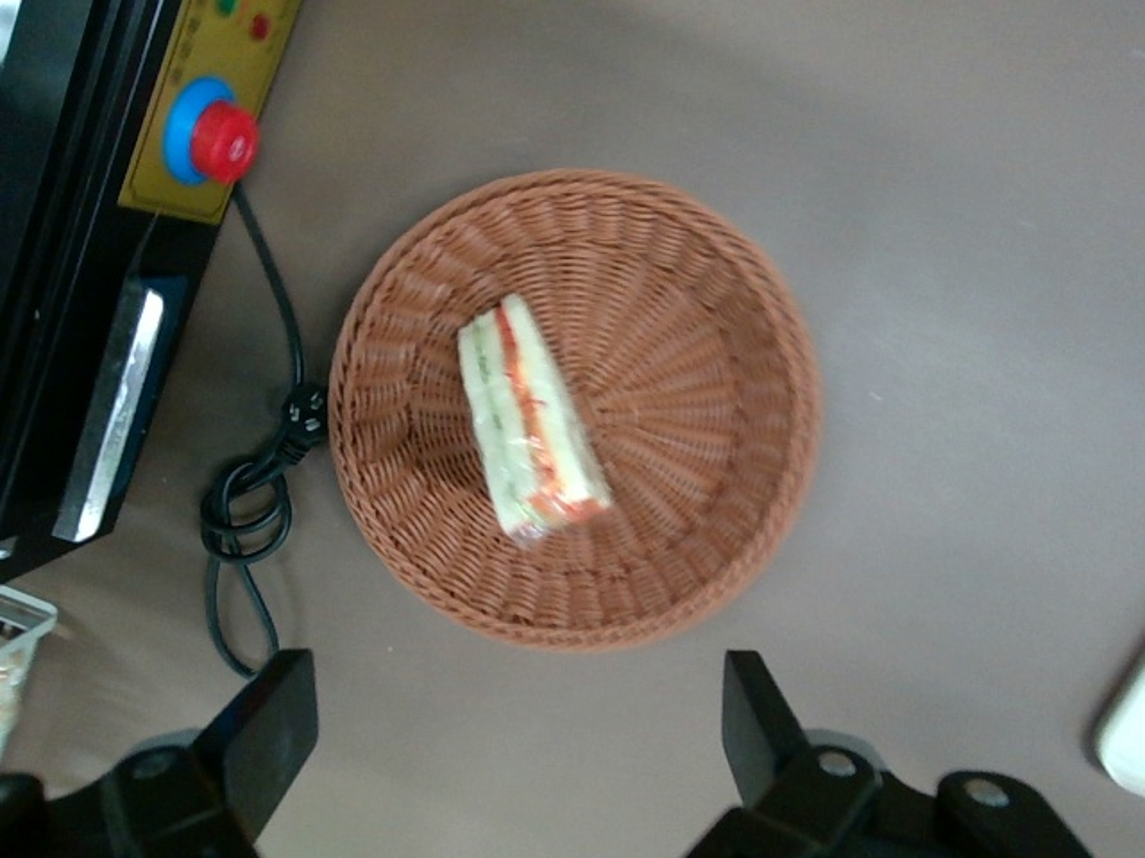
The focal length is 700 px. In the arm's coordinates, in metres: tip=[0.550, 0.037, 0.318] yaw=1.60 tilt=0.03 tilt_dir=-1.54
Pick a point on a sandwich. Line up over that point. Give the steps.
Sandwich: pixel (528, 438)
Going straight down, the gripper lands at: (563, 480)
Error right in the picture ~ -0.018 m
Error up in the picture ~ 0.019 m
Picture right, in the arm's axes = (cos(yaw), sin(yaw)) = (cos(1.60), sin(1.60)) = (-0.029, 1.000)
Picture up, in the arm's axes = (-sin(yaw), cos(yaw)) = (-1.000, -0.029)
Move = error right * picture right + error up * picture up = -0.018 * (-0.029, 1.000) + 0.019 * (-1.000, -0.029) = (-0.018, -0.019) m
Goal = tip + move = (0.550, 0.037) + (-0.018, -0.019) = (0.532, 0.018) m
Distance to move = sqrt((-0.018)**2 + (-0.019)**2) = 0.026 m
Lined up already (within 0.02 m)? 0.026 >= 0.02, so no
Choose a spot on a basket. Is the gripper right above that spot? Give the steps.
Basket: pixel (716, 358)
Going straight down, the gripper lands at: (563, 480)
Error right in the picture ~ 0.094 m
Error up in the picture ~ 0.055 m
Picture right, in the arm's axes = (cos(yaw), sin(yaw)) = (cos(1.60), sin(1.60)) = (-0.029, 1.000)
Picture up, in the arm's axes = (-sin(yaw), cos(yaw)) = (-1.000, -0.029)
Move = error right * picture right + error up * picture up = 0.094 * (-0.029, 1.000) + 0.055 * (-1.000, -0.029) = (-0.058, 0.092) m
Goal = tip + move = (0.550, 0.037) + (-0.058, 0.092) = (0.492, 0.129) m
Distance to move = sqrt((-0.058)**2 + 0.092**2) = 0.109 m
Lined up (within 0.02 m)? 0.109 >= 0.02, so no
